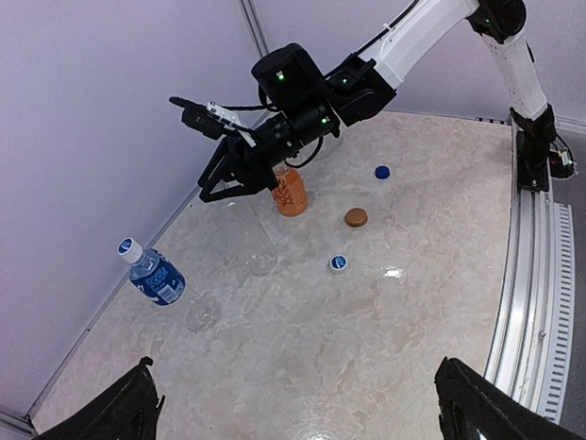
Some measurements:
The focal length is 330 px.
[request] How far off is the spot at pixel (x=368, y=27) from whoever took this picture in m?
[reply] 0.760 metres
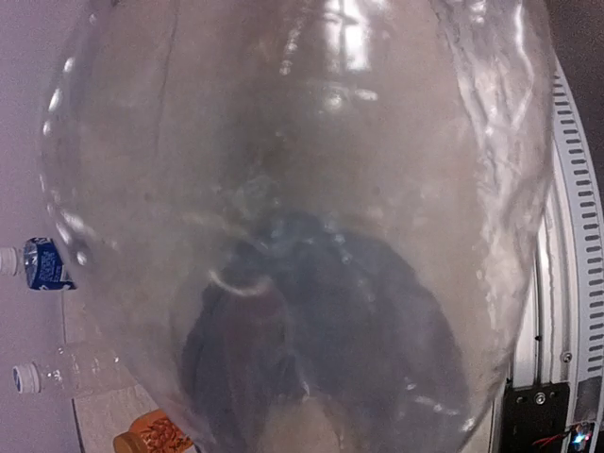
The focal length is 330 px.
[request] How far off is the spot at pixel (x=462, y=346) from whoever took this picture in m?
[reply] 0.281 metres
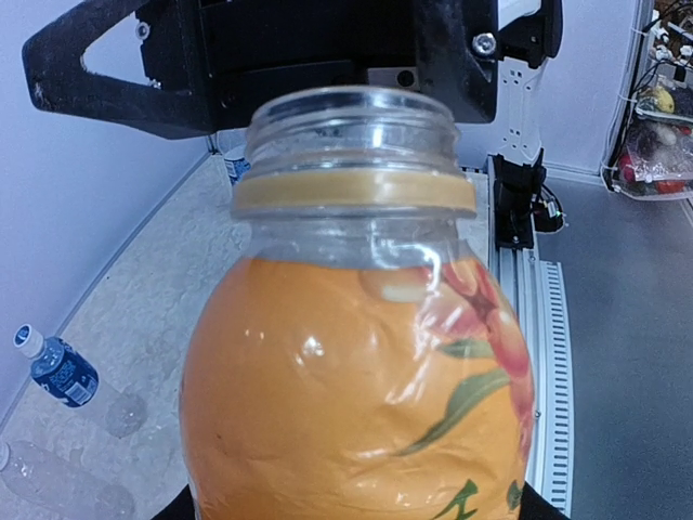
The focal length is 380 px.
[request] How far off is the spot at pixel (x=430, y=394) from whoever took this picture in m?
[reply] 0.053 metres
